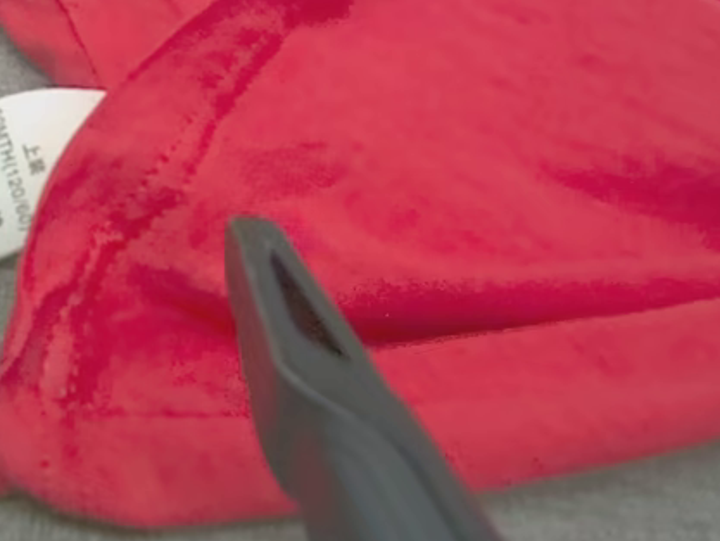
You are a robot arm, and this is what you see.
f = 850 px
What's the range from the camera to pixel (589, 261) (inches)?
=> about 6.5 inches
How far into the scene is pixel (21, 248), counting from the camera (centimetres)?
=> about 12.6 centimetres
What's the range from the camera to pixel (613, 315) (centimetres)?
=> about 16.3 centimetres
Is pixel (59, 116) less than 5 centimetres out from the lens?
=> no
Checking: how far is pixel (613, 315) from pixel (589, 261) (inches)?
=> about 0.4 inches
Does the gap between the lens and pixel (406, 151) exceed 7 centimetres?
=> yes
